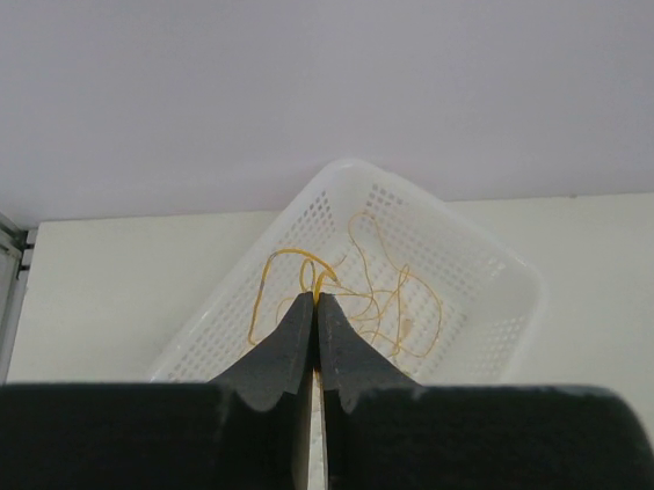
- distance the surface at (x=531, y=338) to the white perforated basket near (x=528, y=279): 5.8 centimeters
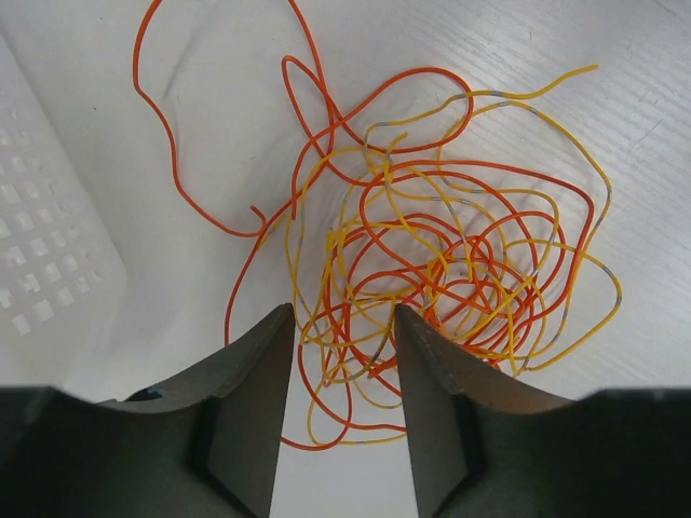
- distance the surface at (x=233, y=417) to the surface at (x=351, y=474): 21.6 centimeters
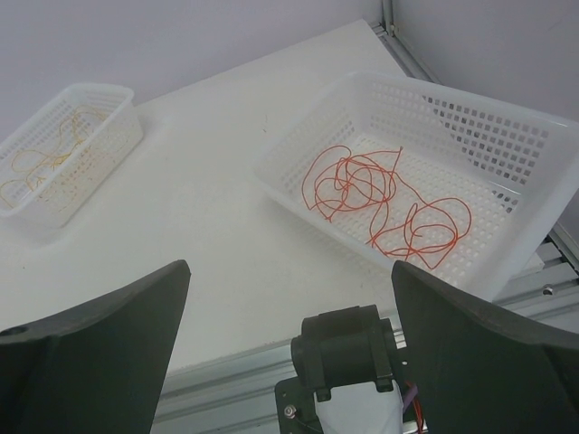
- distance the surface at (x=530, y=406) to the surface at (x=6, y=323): 76.2 centimeters
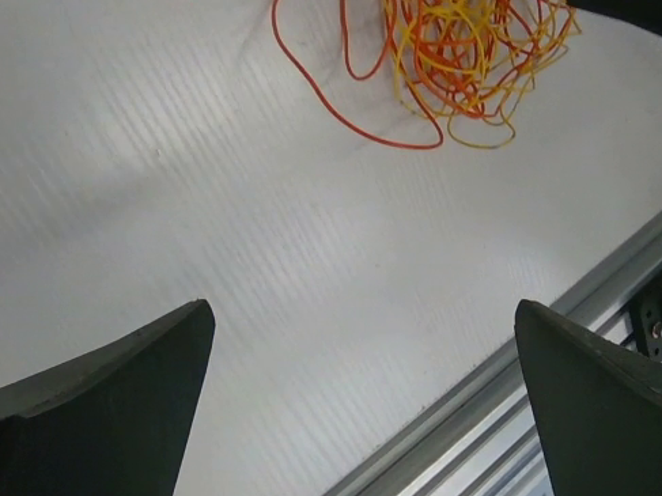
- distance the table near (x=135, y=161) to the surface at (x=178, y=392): 13.7 centimeters
